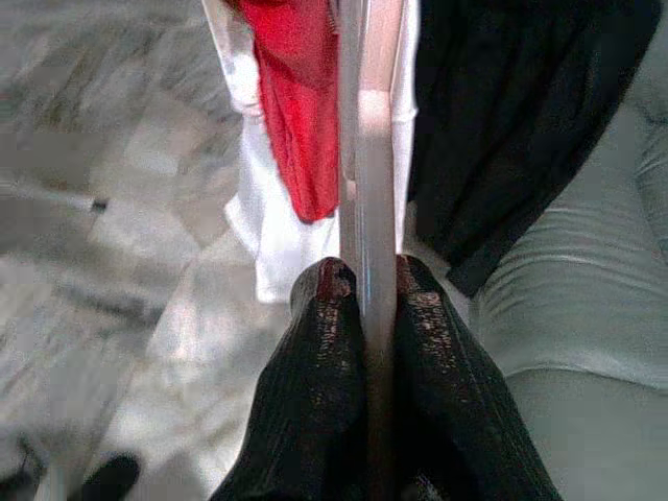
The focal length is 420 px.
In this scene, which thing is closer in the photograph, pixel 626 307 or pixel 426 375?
pixel 426 375

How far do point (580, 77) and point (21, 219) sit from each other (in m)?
1.190

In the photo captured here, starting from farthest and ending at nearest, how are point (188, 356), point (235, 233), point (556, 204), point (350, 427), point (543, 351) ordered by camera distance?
point (235, 233)
point (188, 356)
point (556, 204)
point (543, 351)
point (350, 427)

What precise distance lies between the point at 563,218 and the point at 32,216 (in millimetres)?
1155

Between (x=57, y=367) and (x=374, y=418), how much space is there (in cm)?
95.9

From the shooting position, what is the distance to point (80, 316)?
0.891 meters

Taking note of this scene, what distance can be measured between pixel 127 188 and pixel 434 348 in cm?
120.4

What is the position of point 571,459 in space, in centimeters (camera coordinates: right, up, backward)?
(22.7, -20.1, -39.6)

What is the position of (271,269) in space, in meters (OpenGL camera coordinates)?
(-0.127, -0.048, -0.888)

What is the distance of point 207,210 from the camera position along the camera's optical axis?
42.66 inches

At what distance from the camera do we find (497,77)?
51.8 cm

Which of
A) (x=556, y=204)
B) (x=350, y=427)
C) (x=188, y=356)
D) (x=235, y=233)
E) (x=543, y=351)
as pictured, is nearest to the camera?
(x=350, y=427)

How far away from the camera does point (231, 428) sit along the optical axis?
772 millimetres

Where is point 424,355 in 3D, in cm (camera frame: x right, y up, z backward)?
(1.4, -1.6, -6.2)

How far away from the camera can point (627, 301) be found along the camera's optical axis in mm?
491

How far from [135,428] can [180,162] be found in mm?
713

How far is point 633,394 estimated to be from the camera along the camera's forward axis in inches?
16.83

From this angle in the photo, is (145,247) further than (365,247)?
Yes

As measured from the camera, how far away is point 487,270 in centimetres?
58.5

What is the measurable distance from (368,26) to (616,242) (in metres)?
0.588

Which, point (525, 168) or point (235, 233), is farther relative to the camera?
point (235, 233)

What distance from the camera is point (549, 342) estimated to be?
0.465 meters

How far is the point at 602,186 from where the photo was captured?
608 mm
